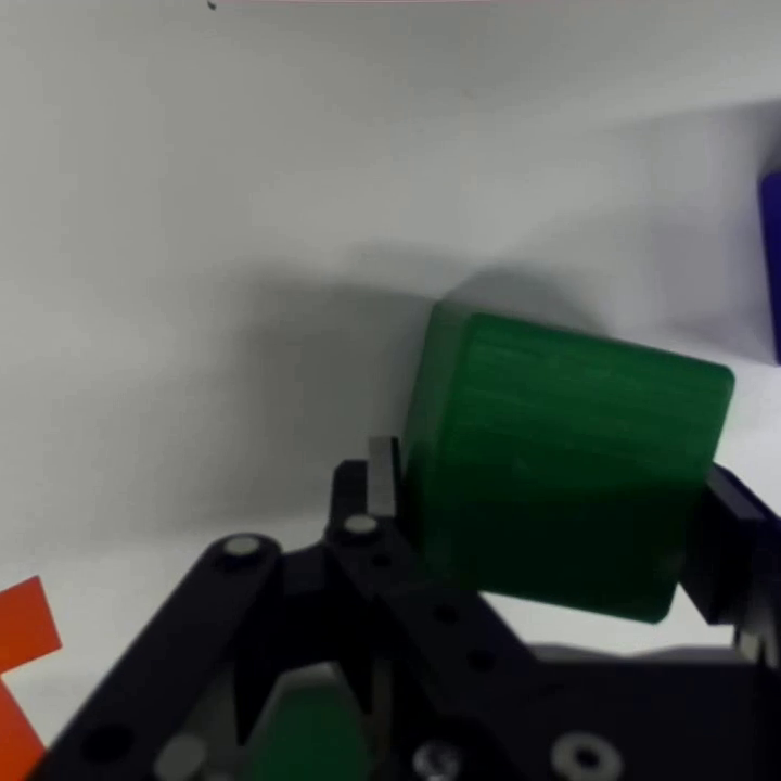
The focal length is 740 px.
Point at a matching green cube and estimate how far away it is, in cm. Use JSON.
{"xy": [311, 732], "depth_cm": 16.3}
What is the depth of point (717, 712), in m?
0.081
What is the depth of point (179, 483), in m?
0.173
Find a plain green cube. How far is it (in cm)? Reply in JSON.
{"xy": [580, 423], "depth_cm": 13.6}
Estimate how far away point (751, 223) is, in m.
0.186
